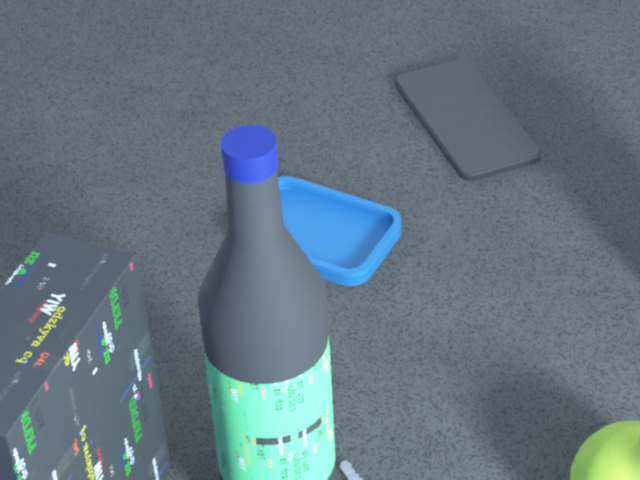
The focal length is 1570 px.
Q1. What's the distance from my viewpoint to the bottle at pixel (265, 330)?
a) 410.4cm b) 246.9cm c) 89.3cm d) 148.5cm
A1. c

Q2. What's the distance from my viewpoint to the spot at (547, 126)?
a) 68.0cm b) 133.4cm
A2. b

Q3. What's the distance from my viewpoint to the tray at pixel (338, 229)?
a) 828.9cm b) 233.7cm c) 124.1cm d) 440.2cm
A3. c

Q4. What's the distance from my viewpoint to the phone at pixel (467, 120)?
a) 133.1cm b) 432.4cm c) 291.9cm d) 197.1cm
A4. a

